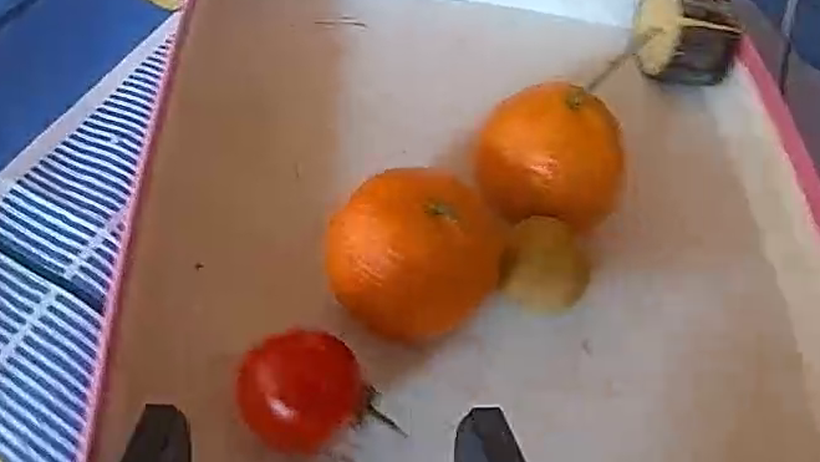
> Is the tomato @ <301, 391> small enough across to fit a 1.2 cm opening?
No.
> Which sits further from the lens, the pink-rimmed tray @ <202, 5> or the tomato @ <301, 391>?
The pink-rimmed tray.
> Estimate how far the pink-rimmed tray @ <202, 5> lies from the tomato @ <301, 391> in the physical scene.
12.4 cm.
